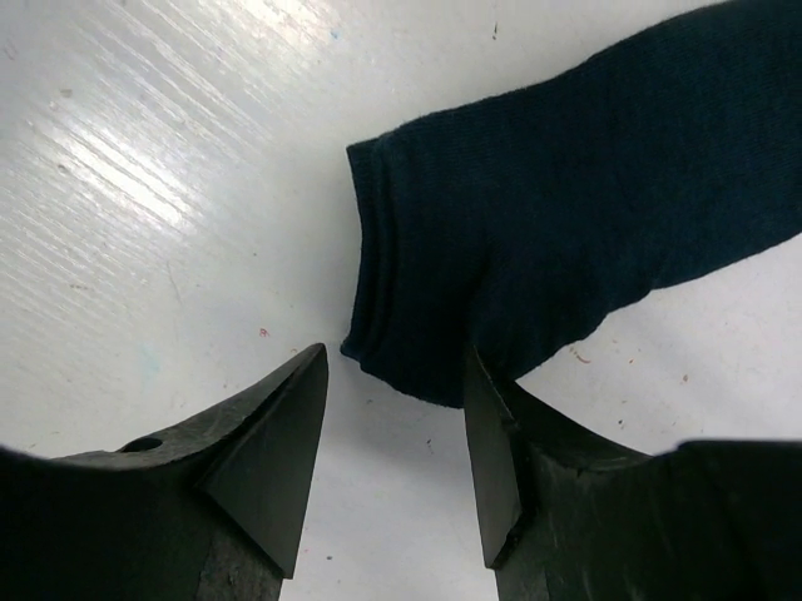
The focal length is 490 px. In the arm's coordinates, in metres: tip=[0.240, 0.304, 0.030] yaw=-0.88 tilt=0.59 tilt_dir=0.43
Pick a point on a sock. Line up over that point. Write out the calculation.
Sock: at (528, 212)
Going straight down, the gripper lands at: (388, 342)
Offset right in the image ≈ 0.044 m
Offset up in the image ≈ 0.041 m
Image right, in the arm's axes = (cos(yaw), sin(yaw)) = (cos(-0.88), sin(-0.88)) = (0.637, -0.771)
Image up, in the arm's axes = (-sin(yaw), cos(yaw)) = (0.771, 0.637)
Move = offset right × image right + offset up × image up = 0.044 × (0.637, -0.771) + 0.041 × (0.771, 0.637) = (0.060, -0.008) m
New position = tip + move = (0.240, 0.304) + (0.060, -0.008) = (0.300, 0.296) m
Length of the move = √(0.060² + (-0.008)²) = 0.061 m
Already lined up (within 0.02 m)? 0.061 ≥ 0.02, so no
